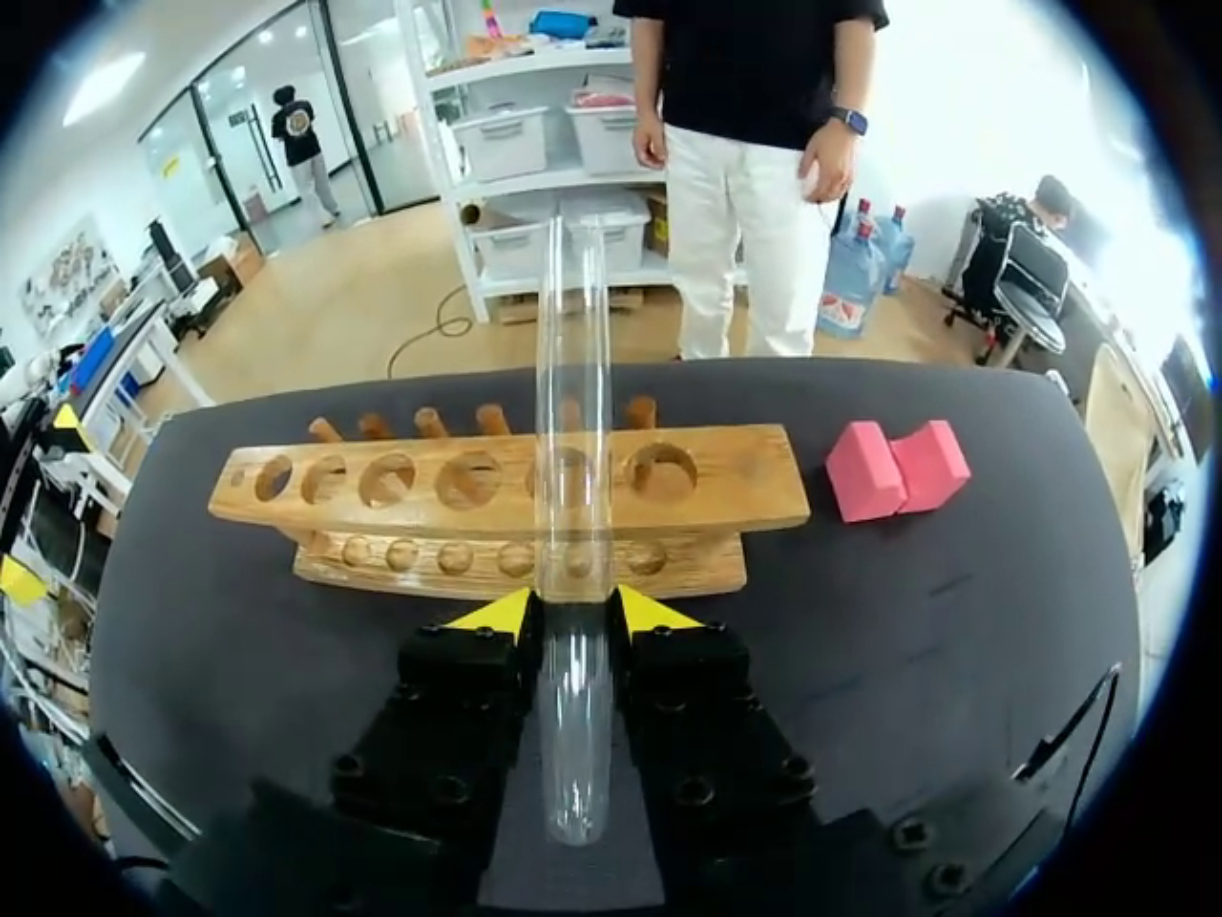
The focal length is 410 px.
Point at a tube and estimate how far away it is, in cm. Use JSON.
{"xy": [575, 574], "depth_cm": 10.1}
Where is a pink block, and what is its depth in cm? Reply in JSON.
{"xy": [867, 482], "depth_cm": 16.8}
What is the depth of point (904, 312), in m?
1.456
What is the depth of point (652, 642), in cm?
7.7
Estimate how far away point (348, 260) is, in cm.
217.5
